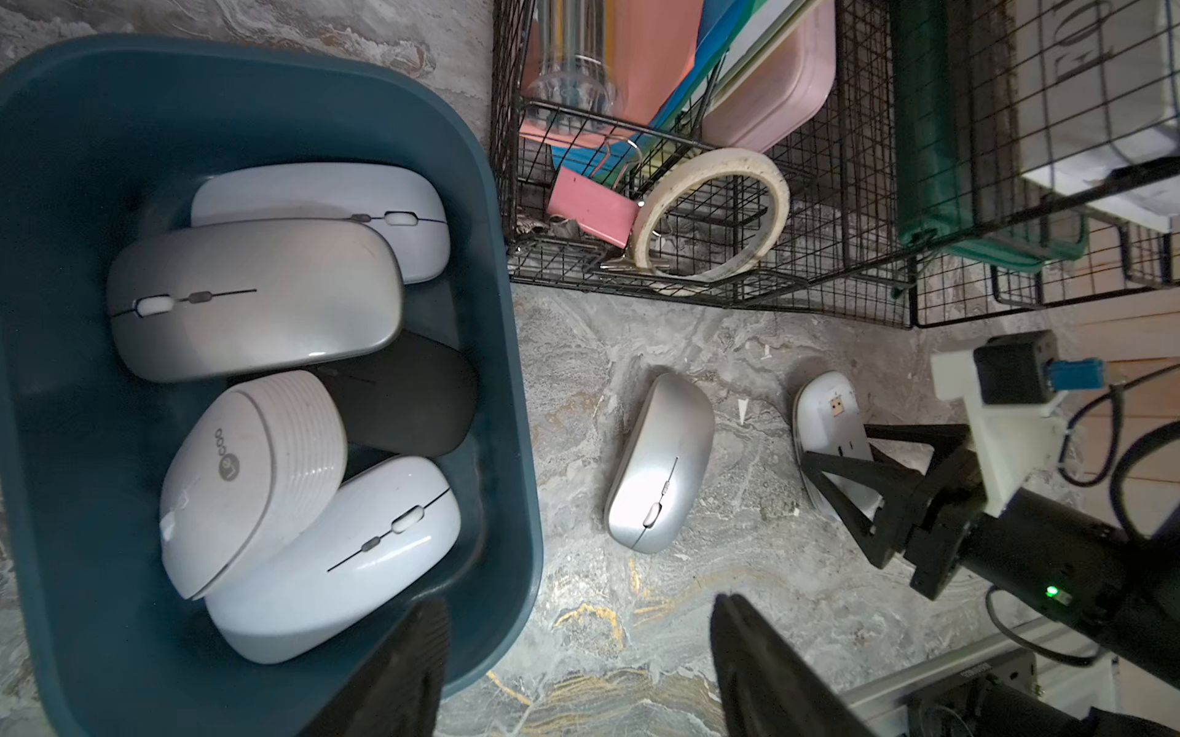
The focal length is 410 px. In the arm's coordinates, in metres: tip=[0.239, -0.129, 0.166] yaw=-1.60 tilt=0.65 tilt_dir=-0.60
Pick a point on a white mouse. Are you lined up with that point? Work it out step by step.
White mouse: pixel (378, 195)
Going straight down, the gripper lands at: (478, 490)
Error right in the image ≈ -0.053 m
Error up in the image ≈ 0.142 m
Image right, in the arm's axes = (cos(yaw), sin(yaw)) = (cos(-1.60), sin(-1.60)) = (-0.029, -1.000)
Image up, in the arm's axes = (-sin(yaw), cos(yaw)) = (1.000, -0.029)
Move = error right × image right + error up × image up = -0.053 × (-0.029, -1.000) + 0.142 × (1.000, -0.029) = (0.144, 0.049) m
New position = tip + move = (0.239, -0.129) + (0.144, 0.049) = (0.383, -0.080) m
Distance to move = √(0.144² + 0.049²) = 0.152 m
Lined up (within 0.02 m)? 0.152 ≥ 0.02, so no
